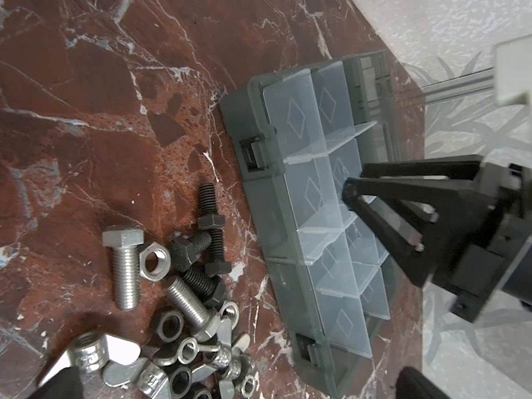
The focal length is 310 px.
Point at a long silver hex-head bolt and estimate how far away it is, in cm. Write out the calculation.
Location: (125, 240)
Edges: (123, 229), (123, 310)
Size in the image = 310 - 229 = 81 px
Actual size ≈ 5.0 cm
Depth = focal length * actual size / size in the image = 310 * 5.0 / 81 = 19.1 cm
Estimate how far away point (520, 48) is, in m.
0.151
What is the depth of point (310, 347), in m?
0.302
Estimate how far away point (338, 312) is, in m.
0.351
